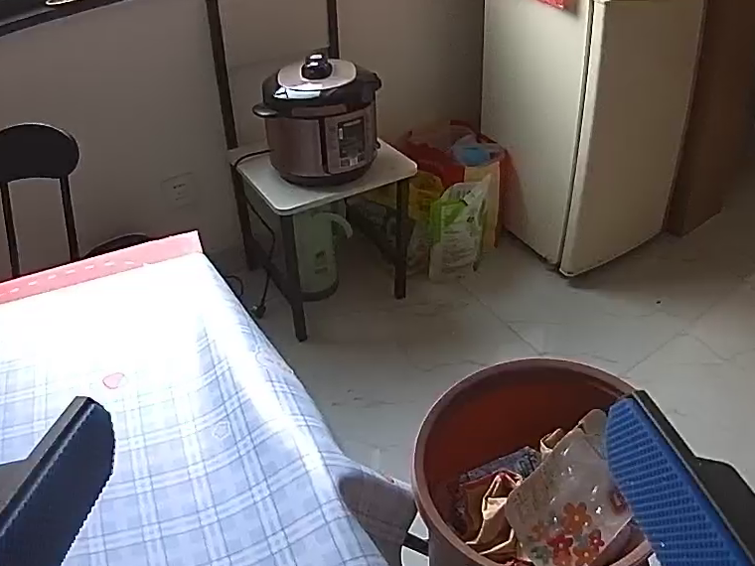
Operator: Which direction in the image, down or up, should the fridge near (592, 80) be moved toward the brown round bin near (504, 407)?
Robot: down
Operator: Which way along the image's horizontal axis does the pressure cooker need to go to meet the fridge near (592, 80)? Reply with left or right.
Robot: right
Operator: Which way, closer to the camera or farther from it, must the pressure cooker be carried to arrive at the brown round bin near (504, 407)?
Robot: closer
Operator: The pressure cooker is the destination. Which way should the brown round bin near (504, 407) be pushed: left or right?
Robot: left
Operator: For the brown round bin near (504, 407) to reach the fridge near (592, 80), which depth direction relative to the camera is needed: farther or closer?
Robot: farther
